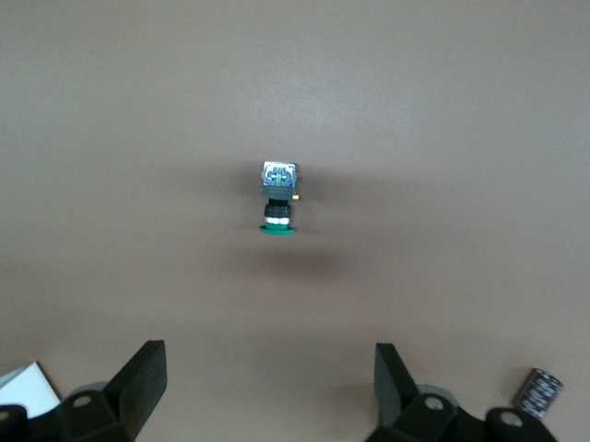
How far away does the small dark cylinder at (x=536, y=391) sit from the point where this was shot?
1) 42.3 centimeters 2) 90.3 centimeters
1
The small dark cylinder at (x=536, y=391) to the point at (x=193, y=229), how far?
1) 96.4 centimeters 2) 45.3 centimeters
2
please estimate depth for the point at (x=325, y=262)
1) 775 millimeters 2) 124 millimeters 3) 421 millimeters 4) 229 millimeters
3
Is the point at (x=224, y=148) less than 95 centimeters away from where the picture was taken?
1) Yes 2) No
1
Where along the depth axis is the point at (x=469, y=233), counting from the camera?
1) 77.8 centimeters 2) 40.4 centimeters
2
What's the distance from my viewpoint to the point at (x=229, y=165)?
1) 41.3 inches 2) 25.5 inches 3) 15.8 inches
3
